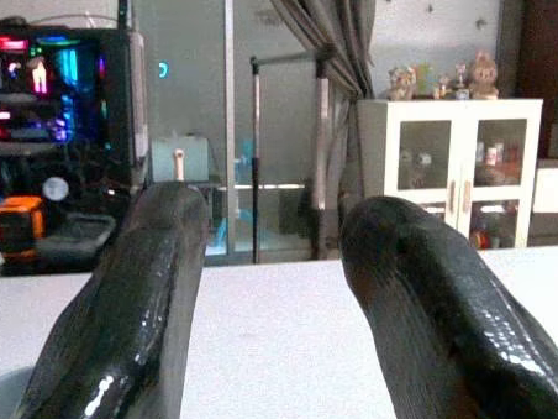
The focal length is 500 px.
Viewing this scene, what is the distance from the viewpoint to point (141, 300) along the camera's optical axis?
0.200 feet

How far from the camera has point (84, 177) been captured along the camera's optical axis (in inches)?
41.80

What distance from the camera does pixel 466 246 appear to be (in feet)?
0.253

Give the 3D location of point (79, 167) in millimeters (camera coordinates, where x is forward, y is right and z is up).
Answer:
(1043, -430, 90)

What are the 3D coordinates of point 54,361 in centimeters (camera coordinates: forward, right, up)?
(5.7, -2.6, -1.7)

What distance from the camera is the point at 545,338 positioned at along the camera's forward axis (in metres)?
0.065

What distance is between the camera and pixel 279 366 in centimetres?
45.9

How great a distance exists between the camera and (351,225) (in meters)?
0.100

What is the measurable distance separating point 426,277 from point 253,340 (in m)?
0.450

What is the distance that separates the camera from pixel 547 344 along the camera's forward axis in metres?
0.064

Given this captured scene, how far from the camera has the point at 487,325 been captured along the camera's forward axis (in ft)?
0.209

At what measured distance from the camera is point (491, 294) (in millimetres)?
68

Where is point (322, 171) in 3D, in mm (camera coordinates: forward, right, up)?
(912, 78, 70)
